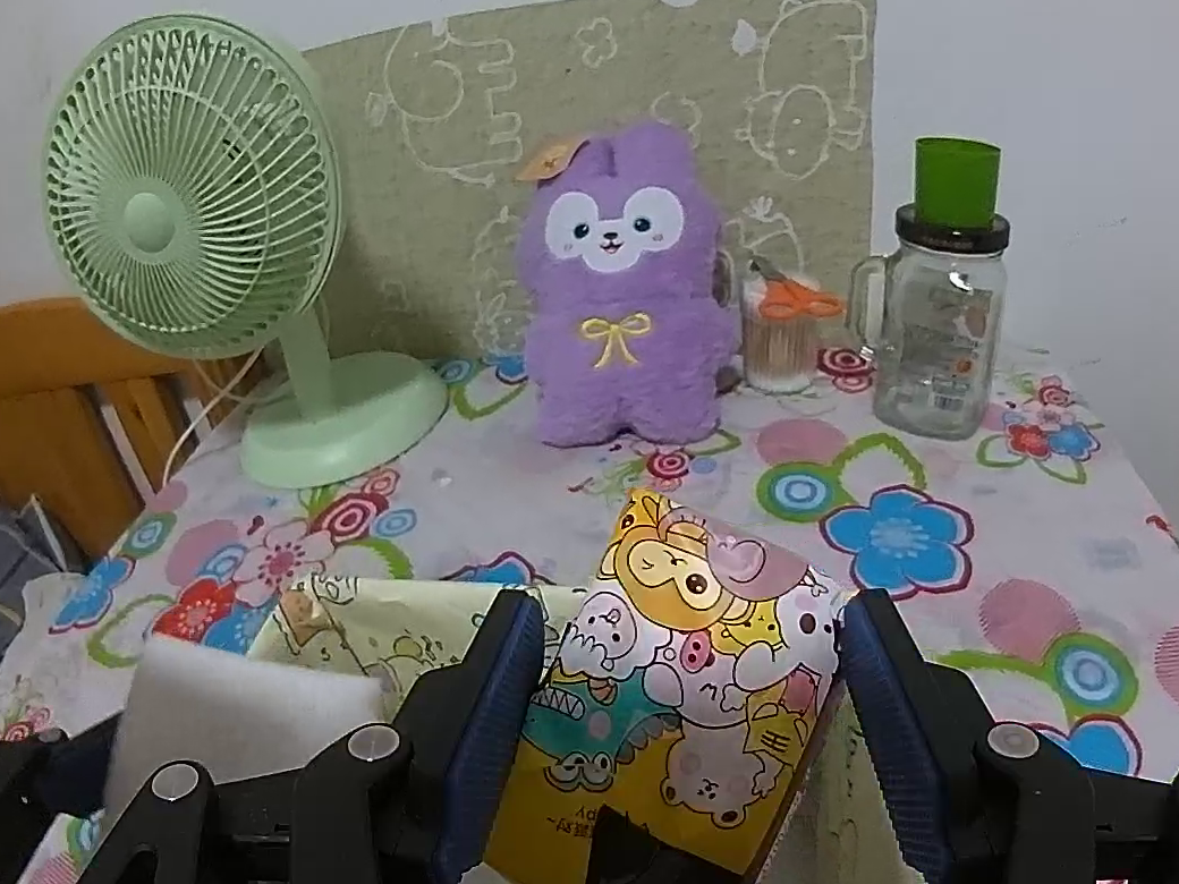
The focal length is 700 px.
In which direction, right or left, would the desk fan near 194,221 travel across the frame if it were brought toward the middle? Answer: right
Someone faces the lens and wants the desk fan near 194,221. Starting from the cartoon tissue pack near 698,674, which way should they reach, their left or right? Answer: right
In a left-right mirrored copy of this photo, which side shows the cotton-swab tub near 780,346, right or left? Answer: left
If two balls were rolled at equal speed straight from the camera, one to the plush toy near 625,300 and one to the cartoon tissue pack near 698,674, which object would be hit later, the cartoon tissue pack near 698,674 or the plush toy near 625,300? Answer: the plush toy
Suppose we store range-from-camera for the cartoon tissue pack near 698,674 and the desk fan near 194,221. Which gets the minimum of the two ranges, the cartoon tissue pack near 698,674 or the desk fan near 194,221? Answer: the cartoon tissue pack
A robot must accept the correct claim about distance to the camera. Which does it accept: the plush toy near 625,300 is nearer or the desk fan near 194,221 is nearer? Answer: the desk fan is nearer
